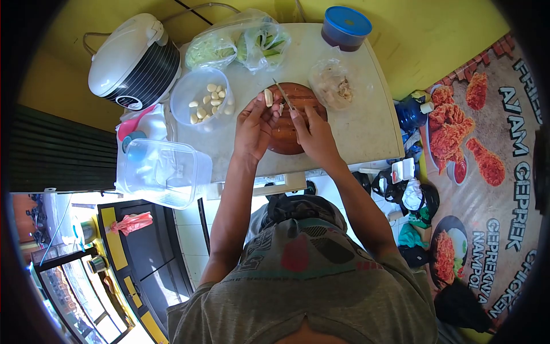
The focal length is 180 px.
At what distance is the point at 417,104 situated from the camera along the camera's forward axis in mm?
1015

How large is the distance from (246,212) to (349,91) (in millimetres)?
413

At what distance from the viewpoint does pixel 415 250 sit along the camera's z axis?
43.30 inches

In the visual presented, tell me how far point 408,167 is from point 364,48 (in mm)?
1179

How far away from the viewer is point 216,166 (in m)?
0.437

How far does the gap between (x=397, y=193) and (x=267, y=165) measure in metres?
1.247

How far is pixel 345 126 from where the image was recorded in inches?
17.32

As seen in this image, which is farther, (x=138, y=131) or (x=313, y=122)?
(x=138, y=131)

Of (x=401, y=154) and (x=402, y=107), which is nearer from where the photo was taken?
(x=401, y=154)

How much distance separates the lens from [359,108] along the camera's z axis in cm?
43.4

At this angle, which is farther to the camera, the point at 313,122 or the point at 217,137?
the point at 217,137

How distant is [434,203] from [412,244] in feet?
1.362

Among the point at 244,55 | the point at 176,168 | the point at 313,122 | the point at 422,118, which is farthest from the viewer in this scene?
the point at 422,118

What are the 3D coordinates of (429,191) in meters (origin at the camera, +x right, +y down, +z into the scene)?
(1.280, 0.190, 1.080)

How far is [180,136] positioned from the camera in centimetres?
43.3

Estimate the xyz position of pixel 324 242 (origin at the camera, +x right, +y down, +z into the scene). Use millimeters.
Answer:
(76, 121, 269)

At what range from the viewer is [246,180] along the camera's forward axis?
33.5 centimetres

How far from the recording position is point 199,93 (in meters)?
0.443

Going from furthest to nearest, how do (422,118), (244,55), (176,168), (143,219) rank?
(422,118), (143,219), (176,168), (244,55)

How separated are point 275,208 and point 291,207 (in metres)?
0.042

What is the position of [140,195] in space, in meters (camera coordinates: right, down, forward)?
(-0.496, 0.093, 0.486)

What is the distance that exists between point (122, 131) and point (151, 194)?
0.806ft

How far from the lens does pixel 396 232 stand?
1339 mm
